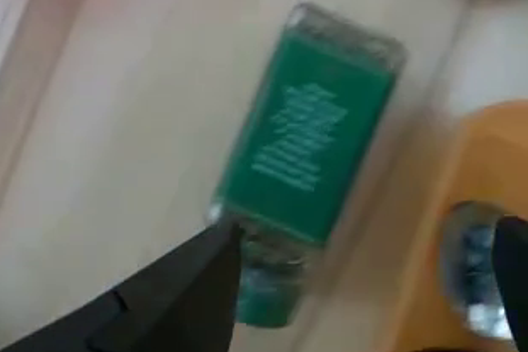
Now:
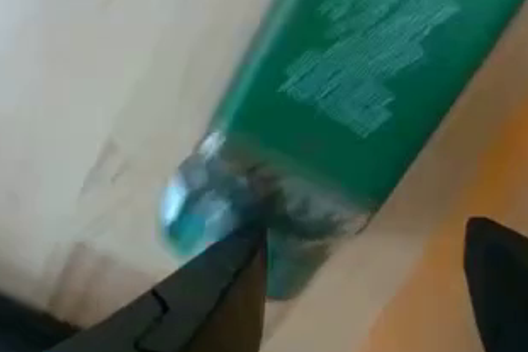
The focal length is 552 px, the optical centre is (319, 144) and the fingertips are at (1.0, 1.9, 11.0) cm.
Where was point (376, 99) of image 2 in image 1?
[308, 169]
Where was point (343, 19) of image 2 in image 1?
[284, 123]
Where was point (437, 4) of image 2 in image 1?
[334, 111]
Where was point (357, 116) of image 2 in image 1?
[299, 180]
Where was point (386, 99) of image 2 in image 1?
[315, 169]
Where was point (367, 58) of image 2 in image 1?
[299, 145]
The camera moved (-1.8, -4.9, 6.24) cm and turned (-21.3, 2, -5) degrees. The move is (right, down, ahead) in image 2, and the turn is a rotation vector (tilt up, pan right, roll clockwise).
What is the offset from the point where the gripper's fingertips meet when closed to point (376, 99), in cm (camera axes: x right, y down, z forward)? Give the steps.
In image 1: (308, 169)
Lens distortion: small
Corrected for the turn = (308, 169) rotated by (21.3, -2, 5) degrees = (294, -45)
Shift in y = -45 - 99 = -144 px
Pixels from centre = -45 - 144 = -189 px
Depth = (focal length · move down - pixels from centre · move ahead) / shift = (552 · (-4.9) - (-189) · 6.24) / (-144) = (-2704.8 - (-1179.36)) / (-144) = -1525.44 / (-144) = 10.6 cm
Right of the camera = (x - centre x) · depth / focal length = (376 - 319) · 10.6 / 552 = 1.1 cm
Down from the camera = (y - centre y) · depth / focal length = (99 - 144) · 10.6 / 552 = -0.9 cm
From the fingertips = (right, down, depth) - fingertips = (1.1, -0.9, 10.6) - (1.0, 1.9, 11.0) = (0.1, -2.8, -0.4) cm
Between the fingers? no
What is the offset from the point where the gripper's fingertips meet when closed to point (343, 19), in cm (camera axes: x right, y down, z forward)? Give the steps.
In image 1: (284, 123)
Lens distortion: small
Corrected for the turn = (284, 123) rotated by (21.3, -2, 5) degrees = (272, -100)
Shift in y = -100 - 19 = -119 px
Pixels from centre = -100 - 144 = -244 px
Depth = (focal length · move down - pixels from centre · move ahead) / shift = (552 · (-4.9) - (-244) · 6.24) / (-119) = (-2704.8 - (-1522.56)) / (-119) = -1182.24 / (-119) = 9.9 cm
Right of the camera = (x - centre x) · depth / focal length = (343 - 319) · 9.9 / 552 = 0.4 cm
Down from the camera = (y - centre y) · depth / focal length = (19 - 144) · 9.9 / 552 = -2.2 cm
From the fingertips = (right, down, depth) - fingertips = (0.4, -2.2, 9.9) - (1.0, 1.9, 11.0) = (-0.6, -4.1, -1.1) cm
Between the fingers? no
